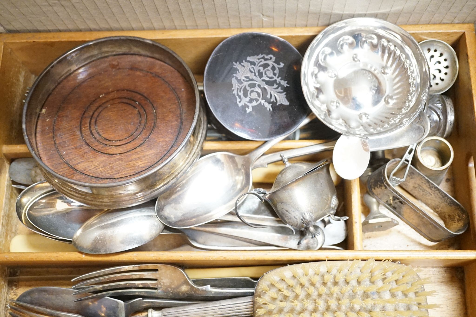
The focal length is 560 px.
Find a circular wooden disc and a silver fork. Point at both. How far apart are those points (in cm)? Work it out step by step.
Circular wooden disc: pixel (114, 119), depth ~ 41.8 cm
Silver fork: pixel (150, 284), depth ~ 42.7 cm
Difference across the image ~ 12.8 cm
Depth difference = 42.7 - 41.8 = 0.9 cm
Total distance = sqrt(difference across the image**2 + depth difference**2) = sqrt(12.8**2 + 0.9**2) = 12.8 cm
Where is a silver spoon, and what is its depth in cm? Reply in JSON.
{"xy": [210, 187], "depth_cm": 43.2}
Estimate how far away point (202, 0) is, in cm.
42.5
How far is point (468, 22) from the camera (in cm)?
44.1
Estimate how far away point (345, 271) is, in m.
0.397
